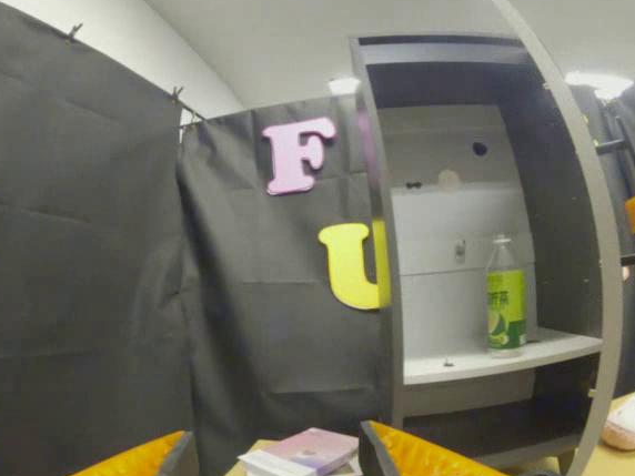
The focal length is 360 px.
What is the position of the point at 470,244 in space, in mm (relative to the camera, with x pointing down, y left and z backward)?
(16, -364, -788)

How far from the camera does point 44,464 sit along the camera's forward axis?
490 millimetres

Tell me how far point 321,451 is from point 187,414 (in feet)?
1.978

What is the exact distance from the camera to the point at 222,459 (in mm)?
1012

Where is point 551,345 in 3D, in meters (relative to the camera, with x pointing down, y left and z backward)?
(0.215, -0.437, -0.520)

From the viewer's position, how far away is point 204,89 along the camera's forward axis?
2.653m

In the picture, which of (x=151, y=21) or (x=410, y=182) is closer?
(x=410, y=182)

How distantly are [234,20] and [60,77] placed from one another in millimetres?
2045

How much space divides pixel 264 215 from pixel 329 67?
2.527m

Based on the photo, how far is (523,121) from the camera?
0.698 meters

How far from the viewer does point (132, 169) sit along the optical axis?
3.623 ft

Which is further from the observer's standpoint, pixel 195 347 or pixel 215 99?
pixel 215 99

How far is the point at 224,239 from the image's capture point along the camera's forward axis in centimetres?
126.9

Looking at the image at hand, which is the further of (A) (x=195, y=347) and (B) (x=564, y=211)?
(A) (x=195, y=347)

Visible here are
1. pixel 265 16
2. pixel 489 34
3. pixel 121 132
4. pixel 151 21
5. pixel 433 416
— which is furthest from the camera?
pixel 265 16

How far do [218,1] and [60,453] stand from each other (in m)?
3.010

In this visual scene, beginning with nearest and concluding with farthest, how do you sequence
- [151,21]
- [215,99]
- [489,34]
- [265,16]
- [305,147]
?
1. [489,34]
2. [305,147]
3. [151,21]
4. [265,16]
5. [215,99]

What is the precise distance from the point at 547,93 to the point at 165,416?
1.423m

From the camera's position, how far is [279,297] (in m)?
1.176

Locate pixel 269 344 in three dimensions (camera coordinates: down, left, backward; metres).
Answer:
(0.403, 0.153, -1.121)

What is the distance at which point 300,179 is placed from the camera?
135.4 centimetres

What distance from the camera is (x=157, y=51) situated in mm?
1959

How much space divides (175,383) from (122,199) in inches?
28.87
